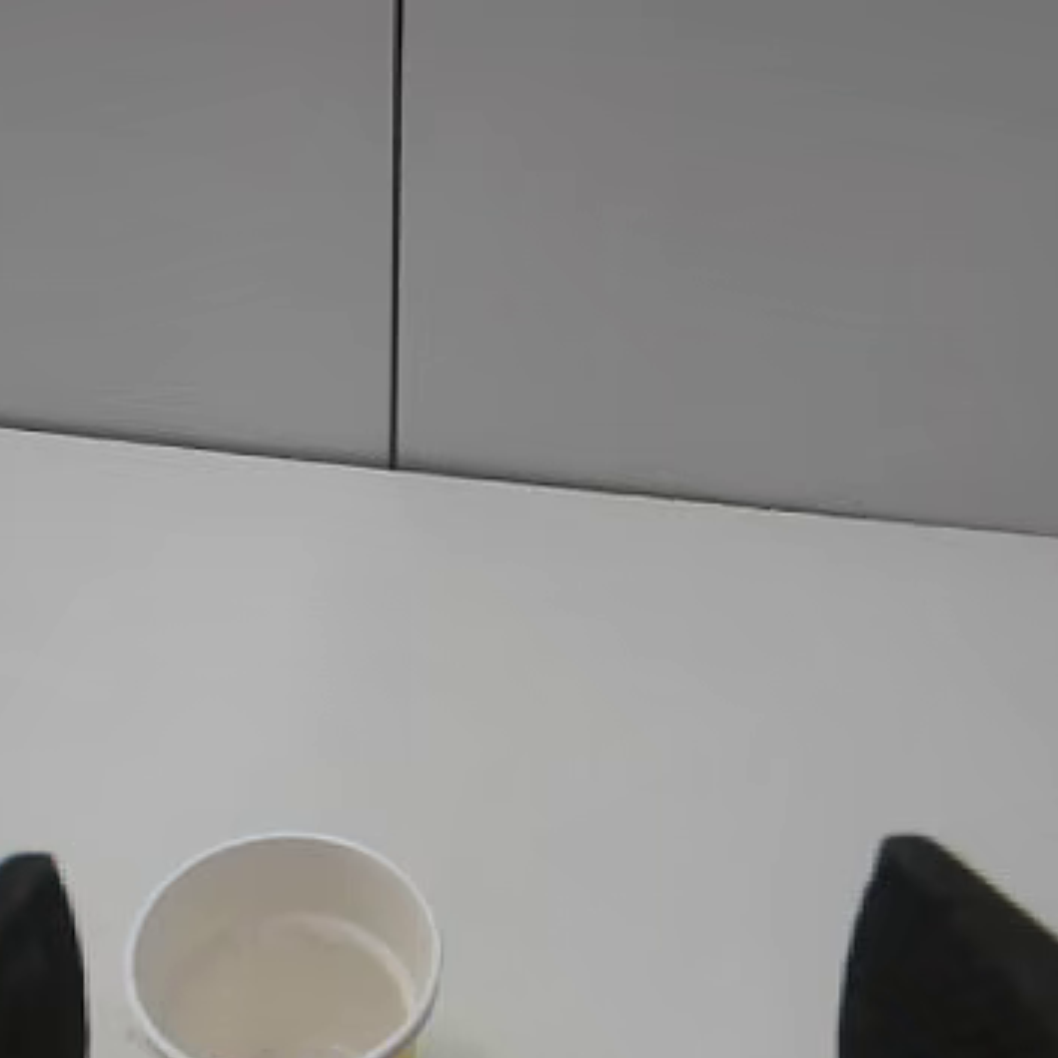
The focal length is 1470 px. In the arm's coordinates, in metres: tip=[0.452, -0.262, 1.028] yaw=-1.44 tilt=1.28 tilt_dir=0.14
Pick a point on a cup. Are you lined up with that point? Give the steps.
Cup: pixel (286, 1032)
Where the gripper would land if lowered vertically: below the picture
Error right in the picture ≈ -0.053 m
Error up in the picture ≈ 0.154 m
Picture right, in the arm's axes = (cos(yaw), sin(yaw)) = (cos(-1.44), sin(-1.44)) = (0.130, -0.991)
Picture up, in the arm's axes = (-sin(yaw), cos(yaw)) = (0.991, 0.130)
Move = error right × picture right + error up × picture up = -0.053 × (0.130, -0.991) + 0.154 × (0.991, 0.130) = (0.146, 0.073) m
Goal = tip + move = (0.452, -0.262) + (0.146, 0.073) = (0.598, -0.189) m
Distance to move = √(0.146² + 0.073²) = 0.163 m
Lined up (within 0.02 m)? 0.163 ≥ 0.02, so no
